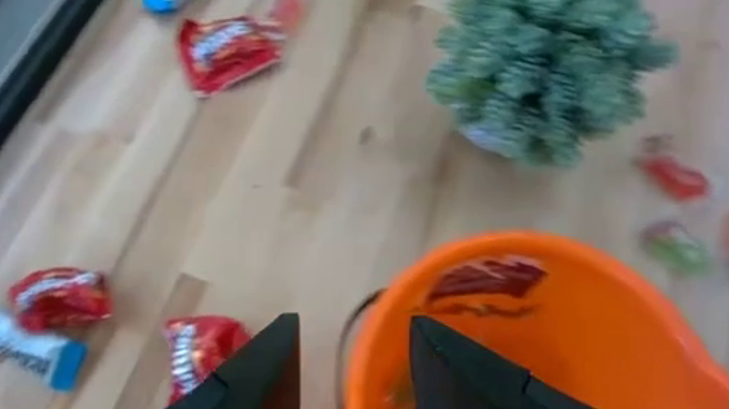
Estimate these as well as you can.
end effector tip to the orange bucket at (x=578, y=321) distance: 0.201 m
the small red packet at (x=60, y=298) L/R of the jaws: left
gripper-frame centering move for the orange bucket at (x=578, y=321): right 0.134 m, then down 0.068 m
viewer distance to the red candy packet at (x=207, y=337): 0.315 m
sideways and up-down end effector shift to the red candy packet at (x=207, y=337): left 0.081 m, then down 0.106 m
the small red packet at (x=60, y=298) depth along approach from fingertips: 0.192 m
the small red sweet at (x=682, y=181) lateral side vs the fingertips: right
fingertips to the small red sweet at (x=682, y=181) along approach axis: 0.281 m
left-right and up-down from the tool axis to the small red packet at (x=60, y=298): left 0.181 m, then down 0.083 m
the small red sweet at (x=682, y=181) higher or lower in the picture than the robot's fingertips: higher
